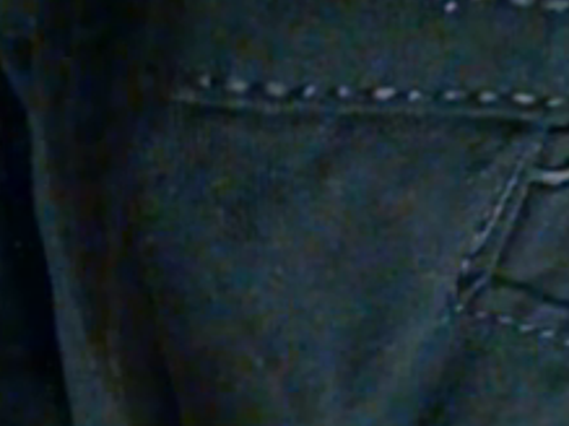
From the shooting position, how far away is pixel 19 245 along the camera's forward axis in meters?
0.102

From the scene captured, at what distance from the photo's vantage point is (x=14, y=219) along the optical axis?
10.2 cm

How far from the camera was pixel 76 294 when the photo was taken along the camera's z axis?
0.104 meters

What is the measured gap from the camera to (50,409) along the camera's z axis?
0.359 ft

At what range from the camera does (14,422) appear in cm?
10.8

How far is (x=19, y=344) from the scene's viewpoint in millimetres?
106
